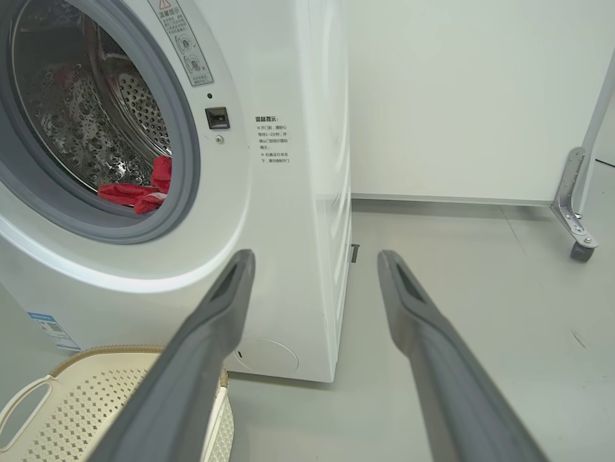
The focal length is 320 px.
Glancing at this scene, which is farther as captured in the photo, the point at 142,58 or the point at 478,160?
the point at 478,160

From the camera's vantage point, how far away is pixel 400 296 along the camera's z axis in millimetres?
85

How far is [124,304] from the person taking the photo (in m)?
0.472

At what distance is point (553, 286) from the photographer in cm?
69.3

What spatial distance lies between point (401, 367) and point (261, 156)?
1.511 feet

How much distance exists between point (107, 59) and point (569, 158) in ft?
3.490

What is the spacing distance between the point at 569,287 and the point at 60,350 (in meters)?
1.102

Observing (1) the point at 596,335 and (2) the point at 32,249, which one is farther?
(1) the point at 596,335

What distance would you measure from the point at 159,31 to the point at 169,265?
11.15 inches

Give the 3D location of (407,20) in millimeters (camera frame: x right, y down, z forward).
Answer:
(211, -447, 659)

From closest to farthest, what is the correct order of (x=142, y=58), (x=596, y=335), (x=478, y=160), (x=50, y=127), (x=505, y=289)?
1. (x=142, y=58)
2. (x=50, y=127)
3. (x=596, y=335)
4. (x=505, y=289)
5. (x=478, y=160)

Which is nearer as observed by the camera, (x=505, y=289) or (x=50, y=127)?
(x=50, y=127)

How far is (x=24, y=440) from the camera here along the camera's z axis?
0.381 meters

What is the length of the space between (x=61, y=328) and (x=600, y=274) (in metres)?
1.129

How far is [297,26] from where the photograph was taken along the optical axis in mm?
237

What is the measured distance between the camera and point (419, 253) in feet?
2.682

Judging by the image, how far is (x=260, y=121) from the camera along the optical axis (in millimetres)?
278

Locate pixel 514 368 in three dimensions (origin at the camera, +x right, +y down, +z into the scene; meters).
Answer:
(0.359, 0.240, 0.545)

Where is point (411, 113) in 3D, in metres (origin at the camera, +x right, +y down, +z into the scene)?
(0.255, -0.288, 0.775)

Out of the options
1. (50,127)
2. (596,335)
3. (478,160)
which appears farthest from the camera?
(478,160)

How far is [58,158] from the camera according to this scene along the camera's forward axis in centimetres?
46.7

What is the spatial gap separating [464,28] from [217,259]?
685 millimetres

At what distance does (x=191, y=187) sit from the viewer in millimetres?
349
